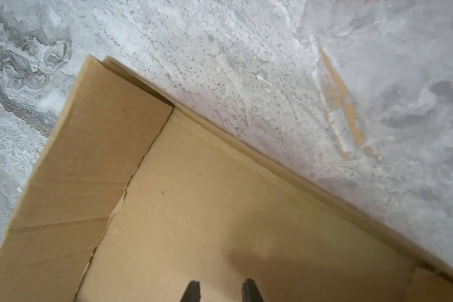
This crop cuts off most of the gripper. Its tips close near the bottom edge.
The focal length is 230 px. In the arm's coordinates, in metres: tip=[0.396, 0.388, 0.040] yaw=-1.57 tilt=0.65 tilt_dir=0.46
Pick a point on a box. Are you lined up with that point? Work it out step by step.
Box: at (151, 206)
Going straight down, the gripper lands at: (235, 279)
Offset right in the image ≈ -0.048 m
Offset up in the image ≈ 0.032 m
Image right, in the arm's axes = (cos(yaw), sin(yaw)) = (cos(-1.57), sin(-1.57)) = (0.001, -1.000)
Image up, in the arm's axes = (-sin(yaw), cos(yaw)) = (1.000, 0.001)
Move = offset right × image right + offset up × image up = -0.048 × (0.001, -1.000) + 0.032 × (1.000, 0.001) = (0.032, 0.048) m
Goal = tip + move = (0.396, 0.388) + (0.032, 0.048) = (0.428, 0.436) m
Length of the move = √(0.032² + 0.048²) = 0.058 m
Lined up (within 0.02 m)? 0.058 ≥ 0.02, so no
